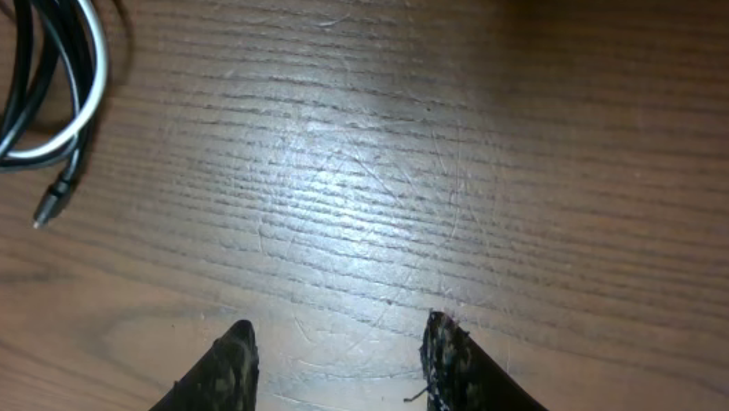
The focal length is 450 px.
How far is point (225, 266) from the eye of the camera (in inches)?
6.73

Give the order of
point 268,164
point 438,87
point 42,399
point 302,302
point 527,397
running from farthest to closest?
point 42,399 → point 302,302 → point 268,164 → point 438,87 → point 527,397

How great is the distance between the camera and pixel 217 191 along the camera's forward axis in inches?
6.06

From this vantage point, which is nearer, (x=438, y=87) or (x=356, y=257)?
(x=438, y=87)

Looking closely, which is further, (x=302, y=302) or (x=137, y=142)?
(x=302, y=302)

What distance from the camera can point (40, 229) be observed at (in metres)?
0.178

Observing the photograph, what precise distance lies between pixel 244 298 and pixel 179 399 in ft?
0.389

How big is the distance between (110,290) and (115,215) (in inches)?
1.66

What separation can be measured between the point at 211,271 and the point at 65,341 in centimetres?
10.6

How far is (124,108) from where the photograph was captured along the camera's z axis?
14.3cm

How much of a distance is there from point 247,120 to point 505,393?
0.107 m

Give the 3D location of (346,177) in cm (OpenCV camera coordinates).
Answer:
(-0.6, -0.9, 14.4)

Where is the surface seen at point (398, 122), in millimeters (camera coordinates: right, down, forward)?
(10, -25, 132)

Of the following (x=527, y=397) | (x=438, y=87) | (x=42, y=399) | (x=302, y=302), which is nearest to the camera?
(x=527, y=397)

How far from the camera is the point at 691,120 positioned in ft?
0.397

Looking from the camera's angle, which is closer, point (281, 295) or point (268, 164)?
point (268, 164)

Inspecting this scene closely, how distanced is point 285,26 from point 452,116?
53 mm

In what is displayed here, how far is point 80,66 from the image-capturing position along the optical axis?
5.34 inches

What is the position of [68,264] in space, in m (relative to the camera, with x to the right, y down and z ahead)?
(-0.129, 0.026, 0.185)

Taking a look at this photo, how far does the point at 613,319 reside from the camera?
0.155 metres

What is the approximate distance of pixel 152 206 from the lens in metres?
0.162

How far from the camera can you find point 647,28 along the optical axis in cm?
11.2

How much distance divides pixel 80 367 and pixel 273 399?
0.347ft
